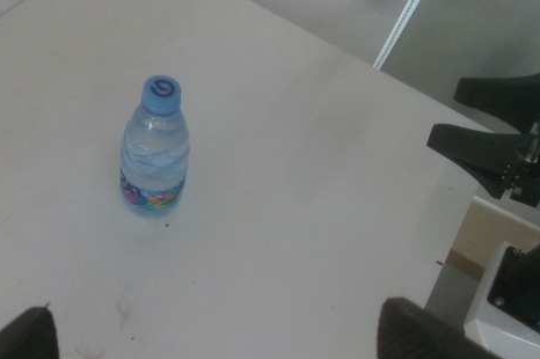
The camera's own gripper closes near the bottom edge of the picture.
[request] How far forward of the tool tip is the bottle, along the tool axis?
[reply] 35.0 cm.
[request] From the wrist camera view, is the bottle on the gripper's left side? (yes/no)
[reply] Yes.
